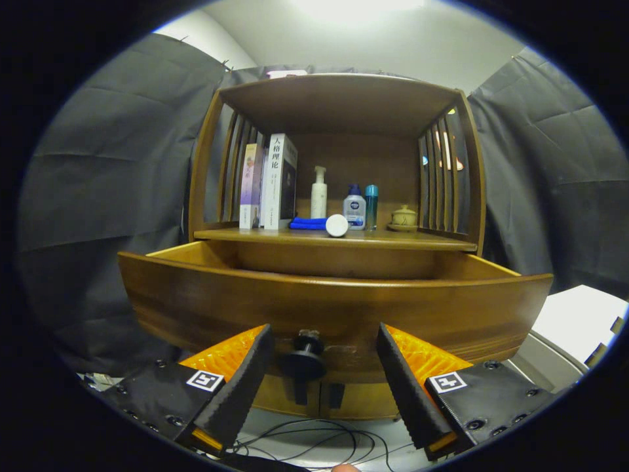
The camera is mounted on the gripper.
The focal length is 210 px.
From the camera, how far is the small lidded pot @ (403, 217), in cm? 53.2 cm
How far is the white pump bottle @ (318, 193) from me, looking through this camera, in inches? 22.6 in
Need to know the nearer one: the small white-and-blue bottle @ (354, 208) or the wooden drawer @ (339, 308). The wooden drawer
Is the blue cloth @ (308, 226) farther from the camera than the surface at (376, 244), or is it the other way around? The blue cloth @ (308, 226)
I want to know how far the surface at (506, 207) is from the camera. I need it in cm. 71.8 cm
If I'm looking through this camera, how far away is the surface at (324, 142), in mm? 663 mm
